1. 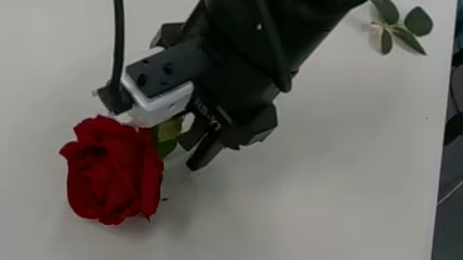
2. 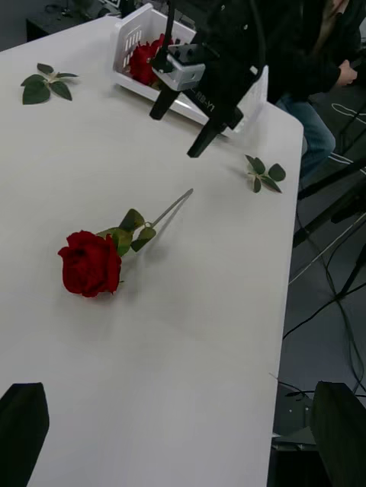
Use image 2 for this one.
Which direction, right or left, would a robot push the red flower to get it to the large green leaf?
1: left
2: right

1

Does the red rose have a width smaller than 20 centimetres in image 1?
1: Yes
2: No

1

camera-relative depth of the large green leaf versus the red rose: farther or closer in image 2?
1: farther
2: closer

1

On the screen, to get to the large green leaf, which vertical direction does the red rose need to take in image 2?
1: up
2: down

1

